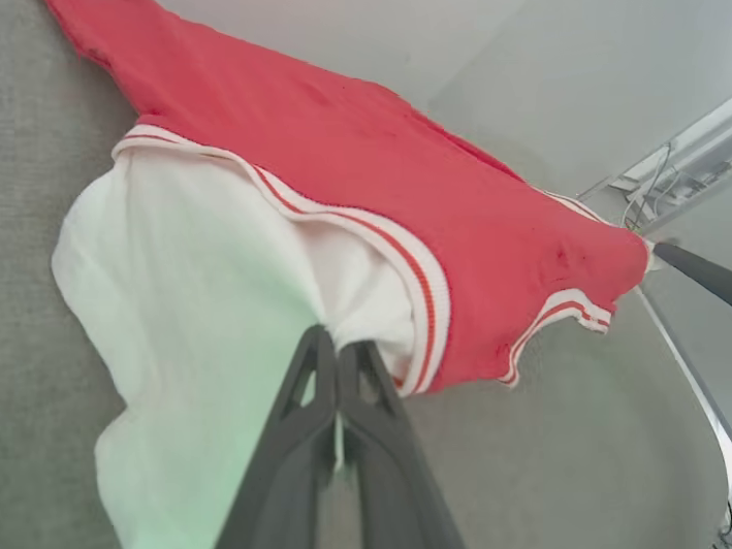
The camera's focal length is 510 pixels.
Quick check: how far is the point at (32, 405) from the point at (571, 413) in mm? Answer: 325
Is it the point at (484, 486) or the point at (32, 405) that's farther from the camera? Answer: point at (484, 486)
Let me know the depth of the point at (571, 413). In mm, please. Answer: 361
